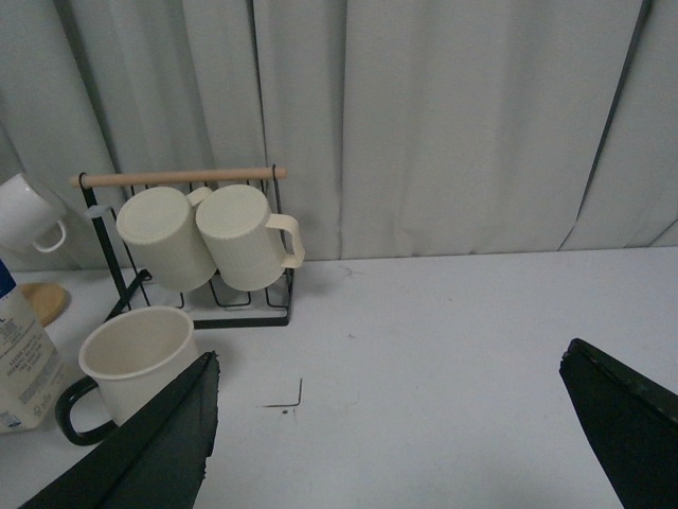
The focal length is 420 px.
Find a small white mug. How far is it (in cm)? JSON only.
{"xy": [238, 227], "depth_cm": 42.0}
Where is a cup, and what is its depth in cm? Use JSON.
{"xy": [142, 349], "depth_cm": 41.7}
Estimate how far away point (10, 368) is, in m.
0.343
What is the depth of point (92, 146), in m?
0.522
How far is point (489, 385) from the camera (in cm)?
43.1
